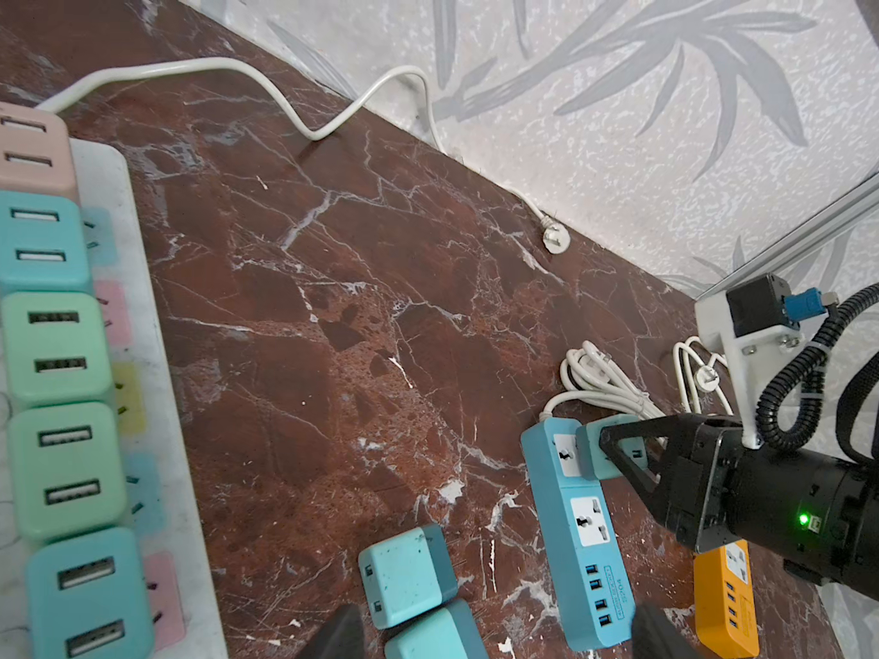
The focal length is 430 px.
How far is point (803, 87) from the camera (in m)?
0.53
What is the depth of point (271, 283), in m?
0.29
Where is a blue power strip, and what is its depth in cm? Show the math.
Pixel: (570, 566)
Edge pixels: (544, 540), (611, 525)
Size in pixels = sqrt((611 - 544)^2 + (540 - 525)^2) = 69 px
Physical size: about 5.4 cm
Distance = focal length * physical size / size in pixels = 430 * 5.4 / 69 = 33.7 cm
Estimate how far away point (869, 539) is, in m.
0.19
